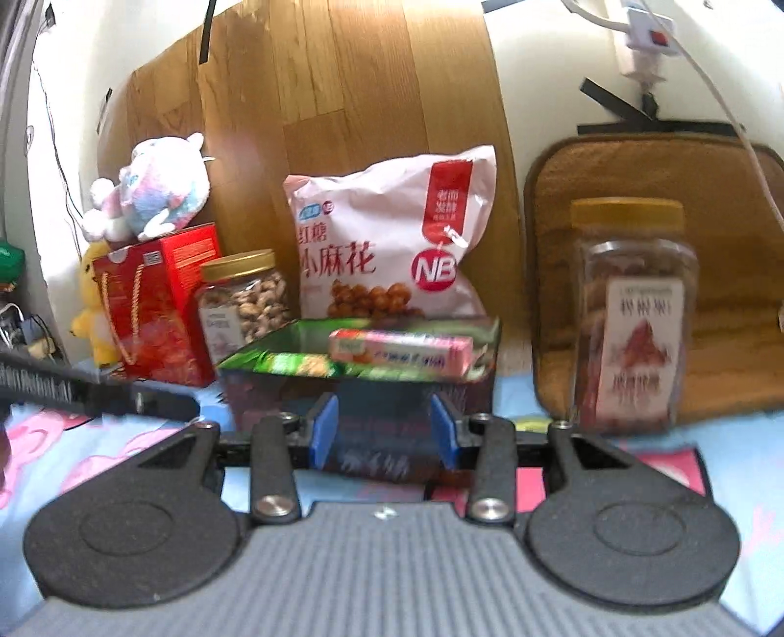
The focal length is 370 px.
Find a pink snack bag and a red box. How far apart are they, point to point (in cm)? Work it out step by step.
Pink snack bag: pixel (385, 235), depth: about 35.5 cm
Red box: pixel (148, 281), depth: about 39.7 cm
Difference across the image: about 30.3 cm
Depth difference = 39.7 - 35.5 = 4.2 cm
Distance = sqrt(difference across the image^2 + depth difference^2) = sqrt(30.3^2 + 4.2^2) = 30.6 cm
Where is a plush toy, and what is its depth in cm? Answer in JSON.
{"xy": [161, 191], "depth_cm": 39.0}
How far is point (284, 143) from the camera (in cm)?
42.2
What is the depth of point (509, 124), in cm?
33.4
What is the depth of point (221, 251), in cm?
51.0
